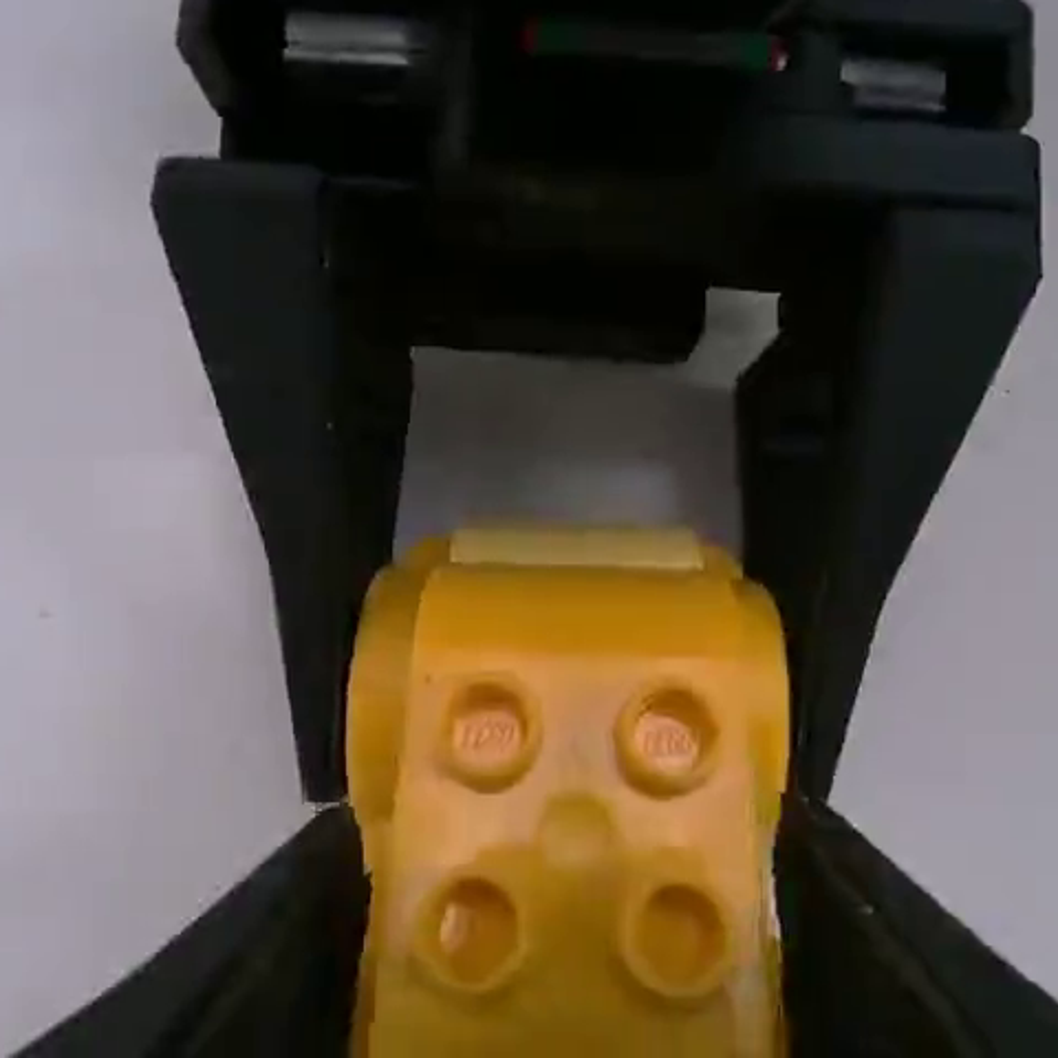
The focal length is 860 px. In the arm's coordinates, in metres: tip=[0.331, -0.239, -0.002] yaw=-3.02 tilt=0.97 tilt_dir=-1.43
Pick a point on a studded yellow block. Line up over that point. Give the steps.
Studded yellow block: pixel (578, 739)
Where the gripper would land: (574, 849)
Offset right in the picture: about 0.001 m
Offset up in the picture: about 0.008 m
Picture right, in the arm's axes = (cos(yaw), sin(yaw)) = (cos(-3.02), sin(-3.02)) = (-0.993, -0.121)
Picture up, in the arm's axes = (-sin(yaw), cos(yaw)) = (0.121, -0.993)
Move = offset right * picture right + offset up * picture up = 0.001 * (-0.993, -0.121) + 0.008 * (0.121, -0.993) = (0.000, -0.008) m
New position = tip + move = (0.331, -0.239) + (0.000, -0.008) = (0.331, -0.247) m
Distance to move = sqrt(0.000^2 + (-0.008)^2) = 0.008 m
Lined up already (within 0.02 m)? 0.008 < 0.02, so yes
